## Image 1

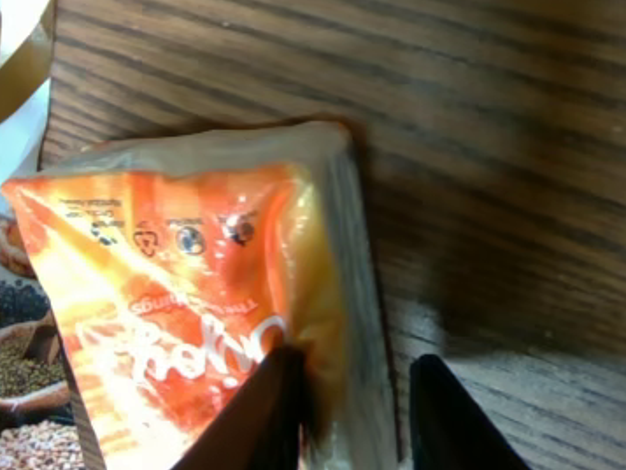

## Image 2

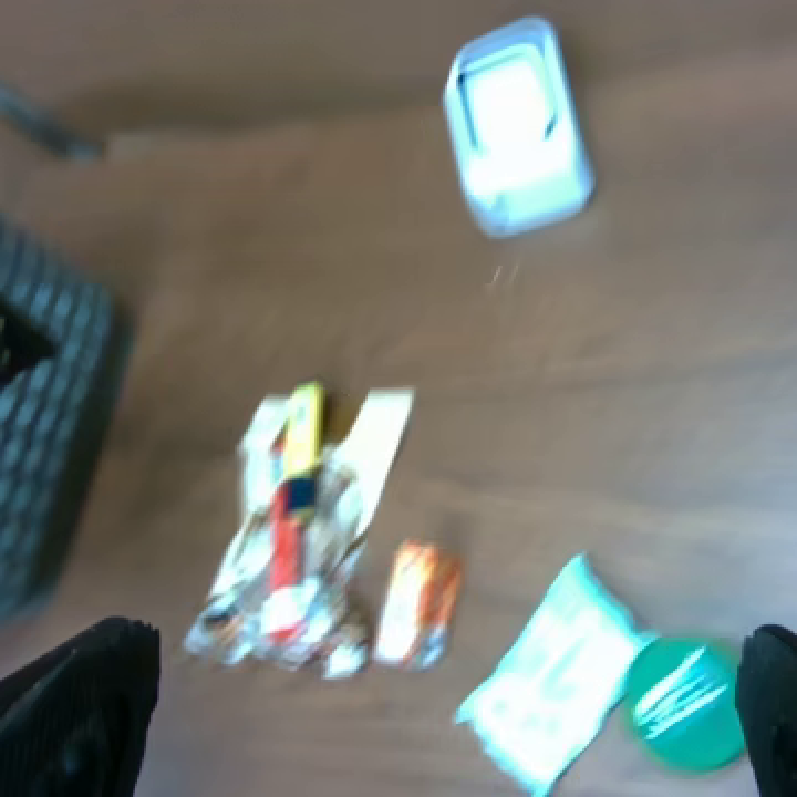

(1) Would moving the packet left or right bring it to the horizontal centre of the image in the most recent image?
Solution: Left
